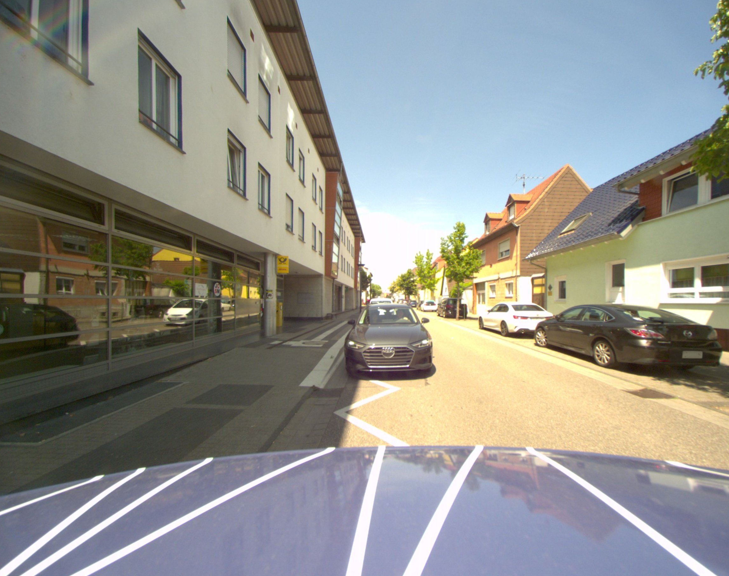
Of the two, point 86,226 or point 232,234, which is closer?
point 86,226

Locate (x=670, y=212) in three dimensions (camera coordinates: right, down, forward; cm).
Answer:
(1069, -264, 951)

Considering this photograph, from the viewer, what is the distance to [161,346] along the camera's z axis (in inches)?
369

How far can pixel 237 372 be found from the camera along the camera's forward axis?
250 inches

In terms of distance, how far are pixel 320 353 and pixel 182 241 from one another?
15.7ft

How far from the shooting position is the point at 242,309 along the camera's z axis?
10.9 meters

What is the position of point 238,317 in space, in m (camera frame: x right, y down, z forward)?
(-4.46, 1.07, 10.60)

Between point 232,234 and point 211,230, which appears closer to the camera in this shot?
point 211,230

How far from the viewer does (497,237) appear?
76.5 ft

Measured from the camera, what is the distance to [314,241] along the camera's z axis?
16.9 meters

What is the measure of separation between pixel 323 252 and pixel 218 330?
31.4ft

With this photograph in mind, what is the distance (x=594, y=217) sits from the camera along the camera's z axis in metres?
13.8

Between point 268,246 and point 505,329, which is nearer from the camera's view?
point 268,246

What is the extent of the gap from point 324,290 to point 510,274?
1376 centimetres

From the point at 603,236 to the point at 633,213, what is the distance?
122cm

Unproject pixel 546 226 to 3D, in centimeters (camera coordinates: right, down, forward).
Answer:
(1283, -430, 1965)

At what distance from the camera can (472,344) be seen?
10242mm

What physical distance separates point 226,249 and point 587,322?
1039 cm

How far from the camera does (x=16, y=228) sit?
5.81m

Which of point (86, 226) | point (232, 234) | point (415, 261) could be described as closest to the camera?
point (86, 226)

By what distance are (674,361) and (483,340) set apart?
6.78 metres

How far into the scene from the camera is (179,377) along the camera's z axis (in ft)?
19.4

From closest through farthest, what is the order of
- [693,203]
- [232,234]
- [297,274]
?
[232,234]
[693,203]
[297,274]
